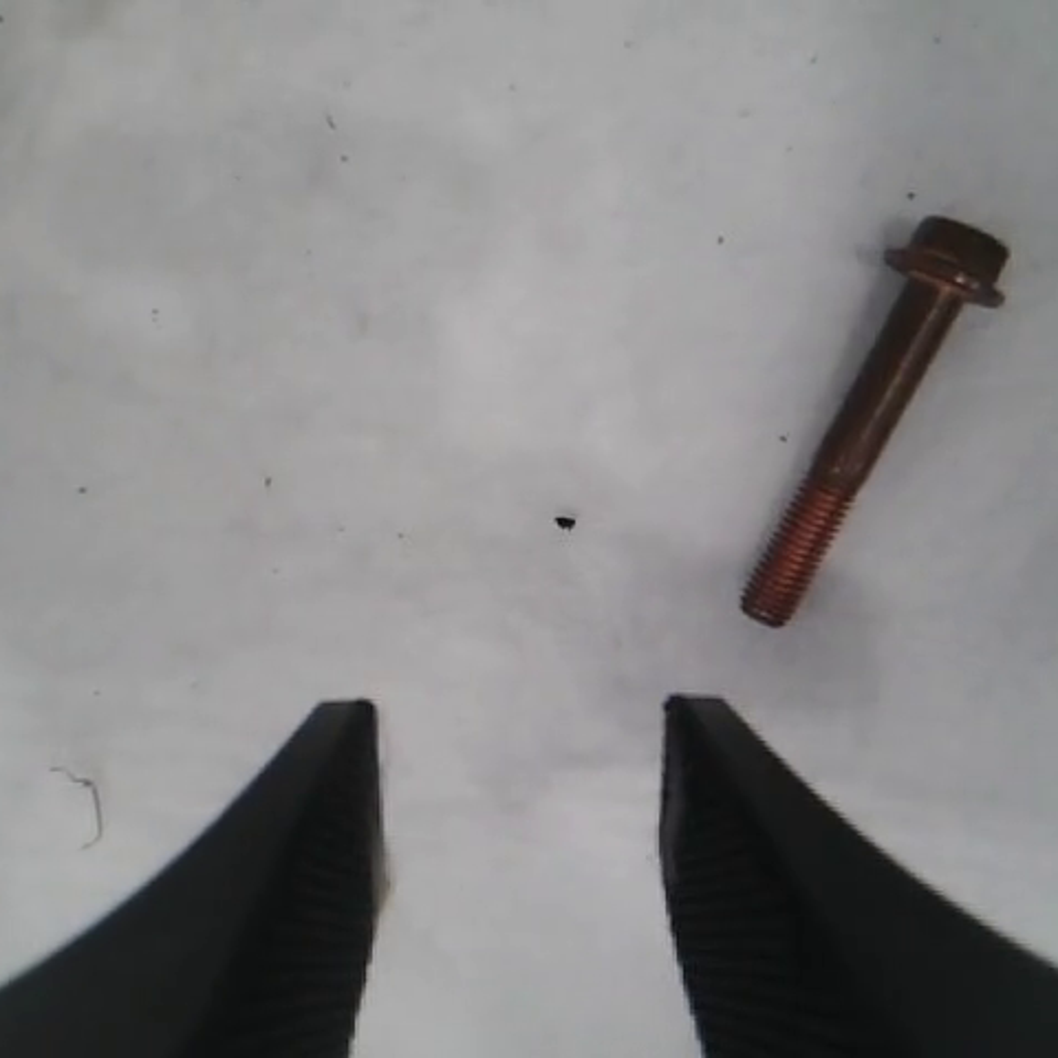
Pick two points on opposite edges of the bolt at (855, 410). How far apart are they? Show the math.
Real span: about 6.6 cm
Opposite edges: (761, 552), (976, 229)
Span in the image = sqrt((976 - 761)^2 + (552 - 229)^2) = 388 px
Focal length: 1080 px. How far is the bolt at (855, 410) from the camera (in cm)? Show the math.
Distance from the camera = focal length * real span / span in the image = 1080 * 6.6 / 388 = 18.4 cm
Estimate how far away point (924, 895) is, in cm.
7.8
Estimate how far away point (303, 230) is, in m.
0.22
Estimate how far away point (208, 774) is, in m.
0.23
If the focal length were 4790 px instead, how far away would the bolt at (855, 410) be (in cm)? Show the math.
Distance from the camera = focal length * real span / span in the image = 4790 * 6.6 / 388 = 81.5 cm
